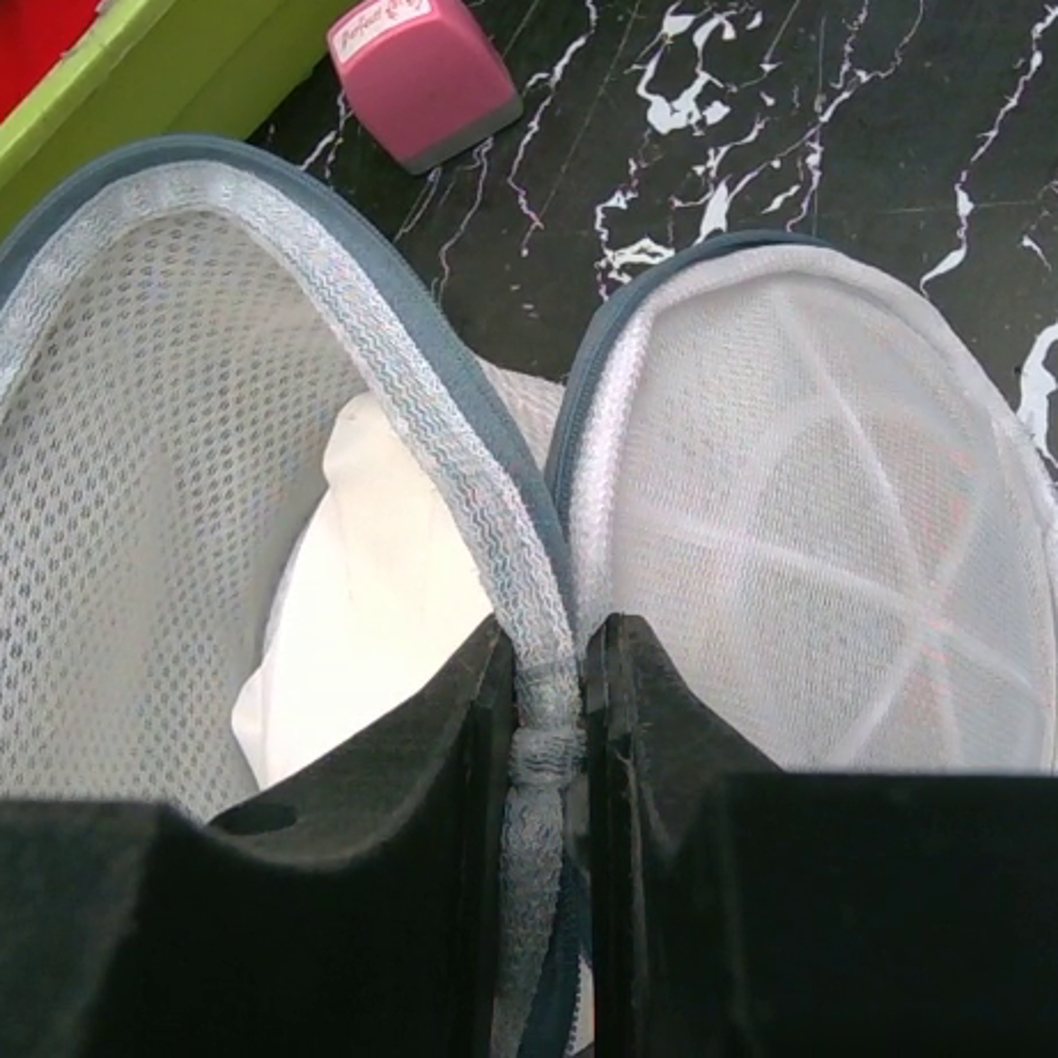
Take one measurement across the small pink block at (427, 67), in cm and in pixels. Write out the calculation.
Physical span ≈ 4.3 cm
Opposite edges: (353, 112), (483, 34)
Span in the image = √((483 − 353)² + (112 − 34)²) = 152 px
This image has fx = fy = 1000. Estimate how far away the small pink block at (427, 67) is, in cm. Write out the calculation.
Distance = focal length × physical span / span in the image = 1000 × 4.3 / 152 = 28.3 cm
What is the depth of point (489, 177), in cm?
31.0
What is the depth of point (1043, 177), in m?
0.262
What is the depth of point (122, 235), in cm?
17.3
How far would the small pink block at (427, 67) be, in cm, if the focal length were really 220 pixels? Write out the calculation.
Distance = focal length × physical span / span in the image = 220 × 4.3 / 152 = 6.2 cm
